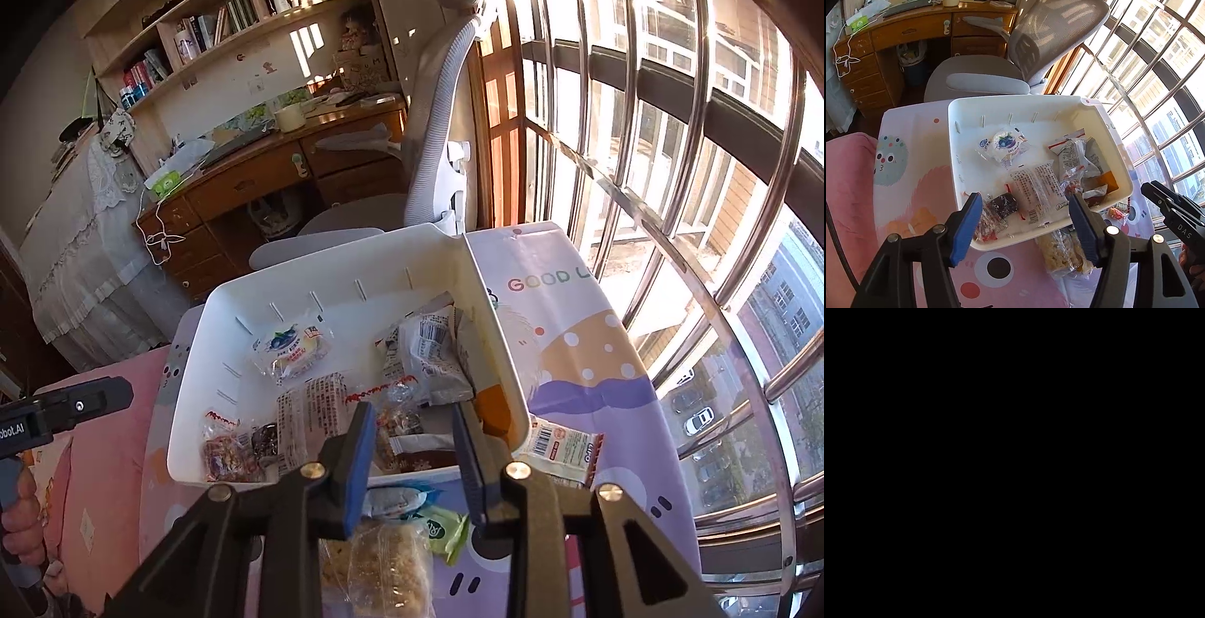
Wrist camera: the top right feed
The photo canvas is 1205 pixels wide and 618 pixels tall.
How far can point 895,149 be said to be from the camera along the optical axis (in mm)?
295

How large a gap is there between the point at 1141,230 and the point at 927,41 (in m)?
1.61

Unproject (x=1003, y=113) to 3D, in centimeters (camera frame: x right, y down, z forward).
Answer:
(-2.6, -8.3, 34.4)

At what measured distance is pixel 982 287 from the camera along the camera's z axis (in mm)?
221

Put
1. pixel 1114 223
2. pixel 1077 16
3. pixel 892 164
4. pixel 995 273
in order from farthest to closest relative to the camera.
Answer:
pixel 1077 16
pixel 1114 223
pixel 892 164
pixel 995 273

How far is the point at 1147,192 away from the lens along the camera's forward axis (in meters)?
0.17

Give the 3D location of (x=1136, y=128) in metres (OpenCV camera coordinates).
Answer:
(0.432, -0.092, 0.486)

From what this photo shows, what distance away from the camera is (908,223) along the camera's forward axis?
0.795 feet

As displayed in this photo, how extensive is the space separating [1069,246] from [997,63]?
851 mm

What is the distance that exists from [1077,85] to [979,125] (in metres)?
0.63

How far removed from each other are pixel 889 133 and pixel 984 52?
2.640ft

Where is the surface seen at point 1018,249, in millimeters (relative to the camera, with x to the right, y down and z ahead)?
(4, 170, 267)

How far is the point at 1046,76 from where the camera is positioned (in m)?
0.84

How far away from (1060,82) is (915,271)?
1.01 metres

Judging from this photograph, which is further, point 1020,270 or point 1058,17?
point 1058,17

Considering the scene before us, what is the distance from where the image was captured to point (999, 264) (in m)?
0.25

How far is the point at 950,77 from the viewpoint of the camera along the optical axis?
1.234 feet

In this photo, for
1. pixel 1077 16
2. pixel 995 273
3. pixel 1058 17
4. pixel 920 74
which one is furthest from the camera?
pixel 920 74

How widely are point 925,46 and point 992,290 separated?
4.794 ft

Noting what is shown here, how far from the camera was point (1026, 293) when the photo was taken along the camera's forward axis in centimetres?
22.7

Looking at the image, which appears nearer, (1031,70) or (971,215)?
(971,215)

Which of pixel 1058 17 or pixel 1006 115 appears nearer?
pixel 1006 115

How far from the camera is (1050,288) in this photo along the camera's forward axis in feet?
0.78
